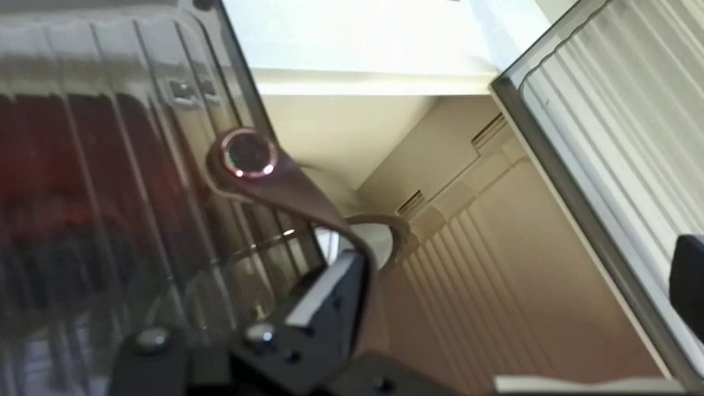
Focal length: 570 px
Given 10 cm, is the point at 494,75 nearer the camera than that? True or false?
False.

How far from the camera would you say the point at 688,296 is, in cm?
14.5 cm.

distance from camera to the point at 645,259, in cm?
29.1 cm.

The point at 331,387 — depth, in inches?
3.8 in.

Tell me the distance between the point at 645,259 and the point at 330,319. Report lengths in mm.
236 mm.

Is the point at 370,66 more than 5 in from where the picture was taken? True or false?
True.

